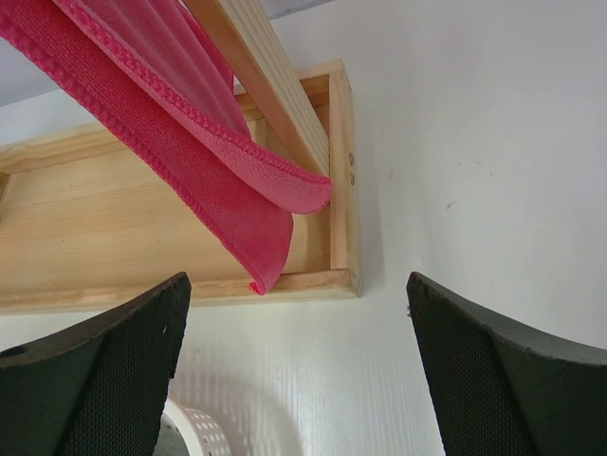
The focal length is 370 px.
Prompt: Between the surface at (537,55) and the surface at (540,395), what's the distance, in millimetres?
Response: 403mm

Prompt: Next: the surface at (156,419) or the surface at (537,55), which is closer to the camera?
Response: the surface at (156,419)

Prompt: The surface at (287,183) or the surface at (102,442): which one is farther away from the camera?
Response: the surface at (287,183)

